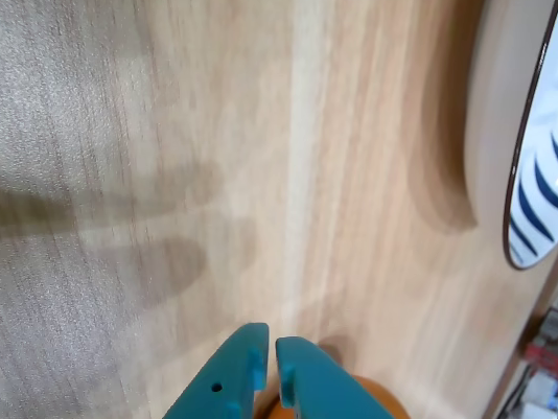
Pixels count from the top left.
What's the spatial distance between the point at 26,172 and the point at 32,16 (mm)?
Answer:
Estimated: 37 millimeters.
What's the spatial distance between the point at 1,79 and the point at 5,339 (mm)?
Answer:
Estimated: 72 millimeters.
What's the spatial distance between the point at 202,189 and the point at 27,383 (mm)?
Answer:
Estimated: 86 millimeters.
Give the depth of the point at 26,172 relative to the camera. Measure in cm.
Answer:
The camera is 9.3 centimeters from the point at 26,172.
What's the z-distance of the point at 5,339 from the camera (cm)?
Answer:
Roughly 9.9 centimeters from the viewpoint.
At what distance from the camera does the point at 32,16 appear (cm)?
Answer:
Looks like 8.6 centimeters.
